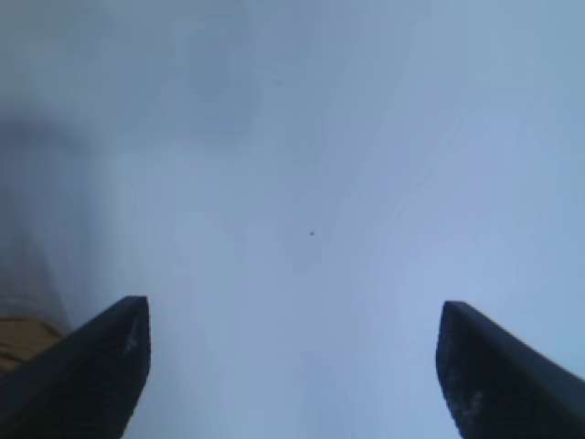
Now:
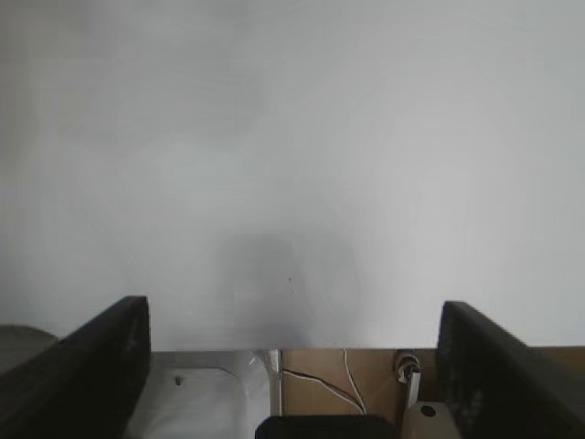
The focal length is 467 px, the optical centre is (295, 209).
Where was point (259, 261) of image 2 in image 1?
out of view
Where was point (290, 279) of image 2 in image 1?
out of view
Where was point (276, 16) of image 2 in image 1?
out of view
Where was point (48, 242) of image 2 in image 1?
out of view
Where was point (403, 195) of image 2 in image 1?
out of view
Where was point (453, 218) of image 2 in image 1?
out of view
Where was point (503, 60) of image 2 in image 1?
out of view
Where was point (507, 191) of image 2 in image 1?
out of view
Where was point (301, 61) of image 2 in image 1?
out of view
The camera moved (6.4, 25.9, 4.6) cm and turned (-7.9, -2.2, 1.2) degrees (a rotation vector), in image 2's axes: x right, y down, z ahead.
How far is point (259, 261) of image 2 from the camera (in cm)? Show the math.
In image 1: out of view, so can't triangulate
Depth: about 29.8 cm
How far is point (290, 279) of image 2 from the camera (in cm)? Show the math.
In image 1: out of view, so can't triangulate
Depth: about 30.1 cm
